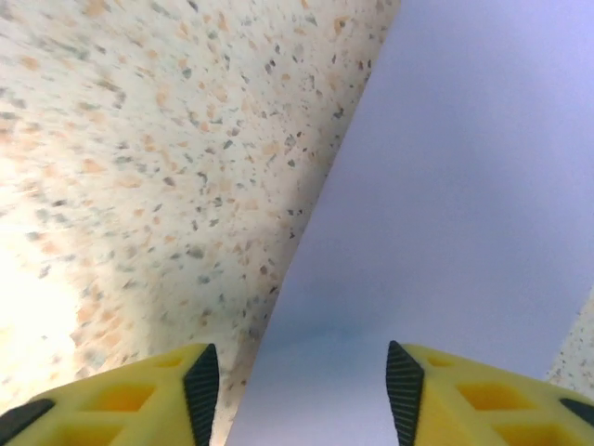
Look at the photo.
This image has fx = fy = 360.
Relative to the camera, the sheet near (445, 214) sits at a depth of 125mm.
In this image, the depth of the surface at (218, 326) is roughly 107mm.
The surface at (431, 418) has a depth from the camera of 65mm.
In camera coordinates, the surface at (8, 330) has a depth of 89mm.
